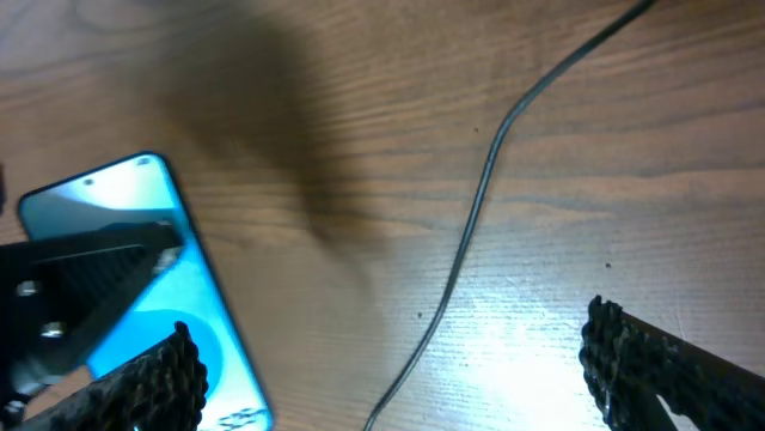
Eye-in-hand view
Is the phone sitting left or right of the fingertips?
Left
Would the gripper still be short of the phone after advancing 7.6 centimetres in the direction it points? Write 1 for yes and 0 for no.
1
